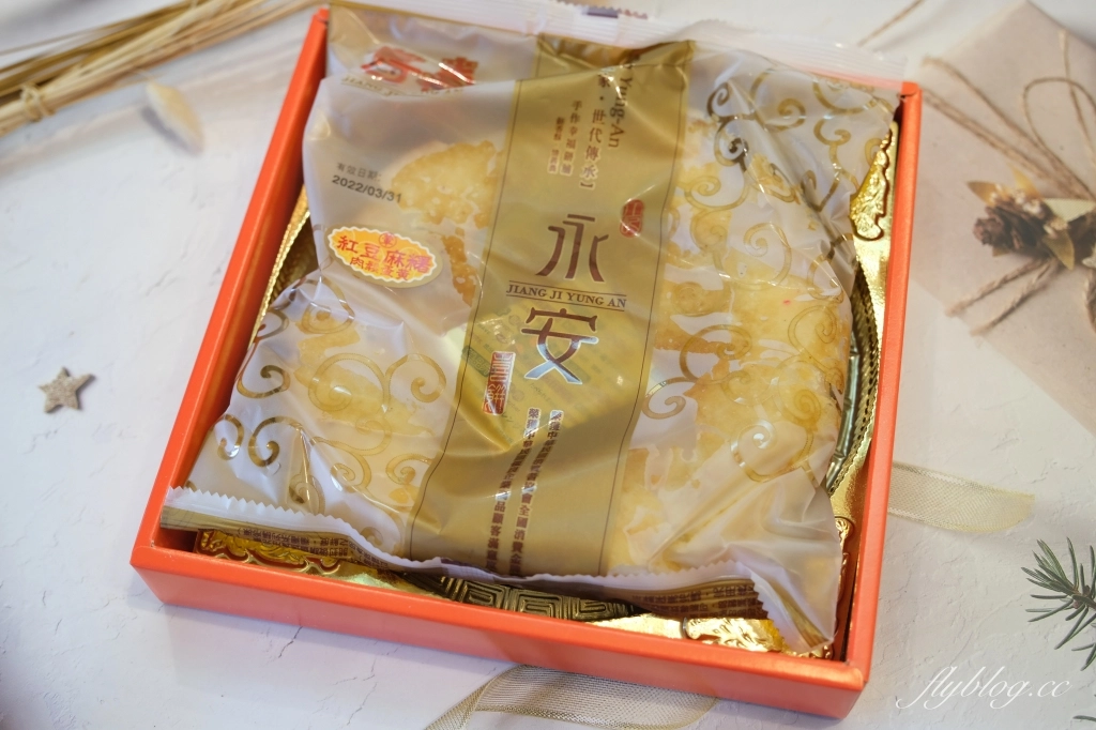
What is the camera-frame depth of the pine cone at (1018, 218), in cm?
57.4
